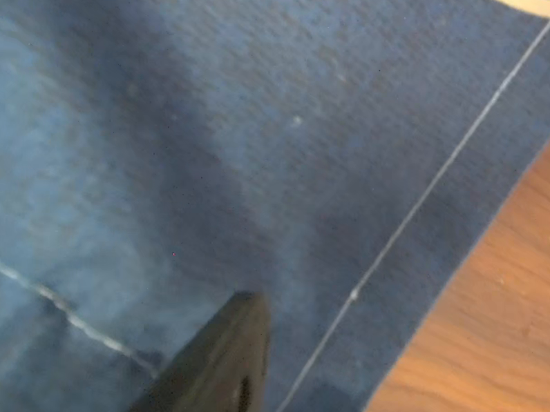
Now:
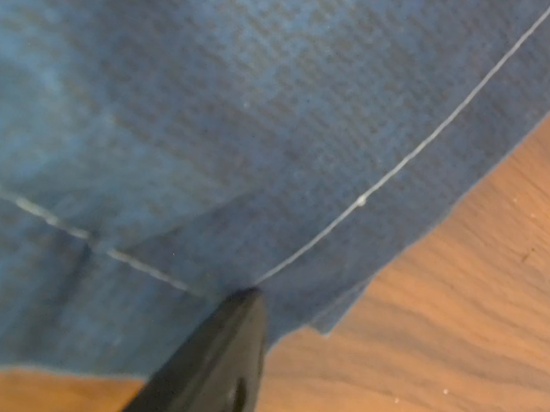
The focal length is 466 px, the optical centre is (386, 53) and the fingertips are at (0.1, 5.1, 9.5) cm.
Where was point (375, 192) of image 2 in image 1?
[364, 285]
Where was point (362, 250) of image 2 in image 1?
[365, 341]
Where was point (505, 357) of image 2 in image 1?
out of view
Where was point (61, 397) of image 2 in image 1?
out of view
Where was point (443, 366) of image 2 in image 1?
out of view
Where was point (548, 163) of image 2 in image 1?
[525, 244]
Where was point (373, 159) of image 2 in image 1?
[356, 260]
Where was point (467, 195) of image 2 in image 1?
[451, 282]
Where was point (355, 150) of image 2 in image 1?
[342, 257]
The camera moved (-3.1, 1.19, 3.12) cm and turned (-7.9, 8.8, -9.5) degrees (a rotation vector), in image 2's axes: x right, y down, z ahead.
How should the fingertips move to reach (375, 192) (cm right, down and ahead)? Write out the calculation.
In image 1: (364, 285)
Lens distortion: small
Corrected for the turn = (364, 285) rotated by (7.9, -8.8, 9.5) degrees = (263, 202)
Parallax in x = 263 - 375 = -112 px
Pixels from centre = 263 - 386 = -123 px
Depth = (focal length · move right - pixels from centre · move ahead) / parallax = (466 · (-3.1) - (-123) · 3.12) / (-112) = (-1444.6 - (-383.76)) / (-112) = -1060.84 / (-112) = 9.5 cm
Right of the camera ≈ -0.2 cm
Down from the camera ≈ 2.6 cm
Offset = (right, down, depth) - fingertips = (-0.2, 2.6, 9.5) - (0.1, 5.1, 9.5) = (-0.3, -2.5, 0.0) cm
Would the fingertips close on that exact spot? no
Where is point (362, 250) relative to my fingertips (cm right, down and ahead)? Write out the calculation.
In image 1: (365, 341)
Lens distortion: small
Corrected for the turn = (365, 341) rotated by (7.9, -8.8, 9.5) degrees = (256, 252)
Parallax in x = 256 - 362 = -106 px
Pixels from centre = 256 - 386 = -130 px
Depth = (focal length · move right - pixels from centre · move ahead) / parallax = (466 · (-3.1) - (-130) · 3.12) / (-106) = (-1444.6 - (-405.6)) / (-106) = -1039 / (-106) = 9.8 cm
Right of the camera ≈ -0.5 cm
Down from the camera ≈ 3.9 cm
Offset = (right, down, depth) - fingertips = (-0.5, 3.9, 9.8) - (0.1, 5.1, 9.5) = (-0.6, -1.2, 0.3) cm
Would the fingertips close on that exact spot? maybe
